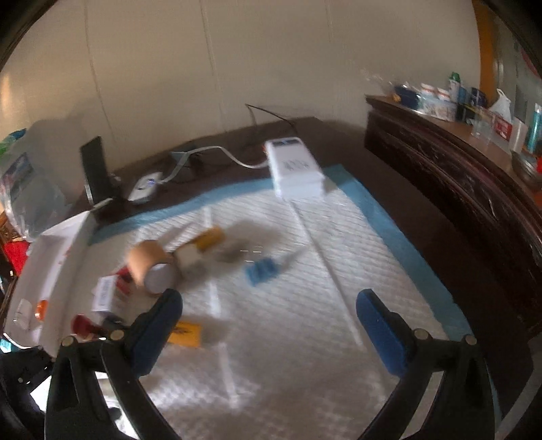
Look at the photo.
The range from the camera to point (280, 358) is 14.9 cm.
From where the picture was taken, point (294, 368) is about 14.1 cm away.
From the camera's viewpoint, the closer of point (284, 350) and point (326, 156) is point (284, 350).
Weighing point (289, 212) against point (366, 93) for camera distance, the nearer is point (289, 212).
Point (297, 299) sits 18.9 cm from the camera.
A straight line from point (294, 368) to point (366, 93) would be 84.0 cm long.
